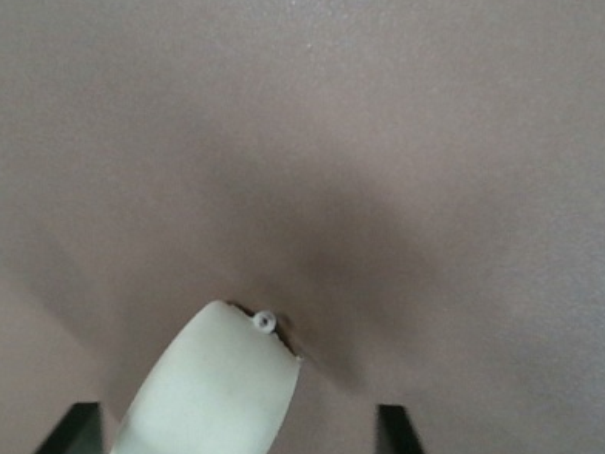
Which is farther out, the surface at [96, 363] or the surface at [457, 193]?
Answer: The surface at [96, 363]
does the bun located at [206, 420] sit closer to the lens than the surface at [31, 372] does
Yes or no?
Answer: Yes
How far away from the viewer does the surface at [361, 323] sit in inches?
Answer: 6.8 inches
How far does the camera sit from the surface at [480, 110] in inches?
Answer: 6.1 inches
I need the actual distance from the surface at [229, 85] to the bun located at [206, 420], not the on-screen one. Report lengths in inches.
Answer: 3.5 inches
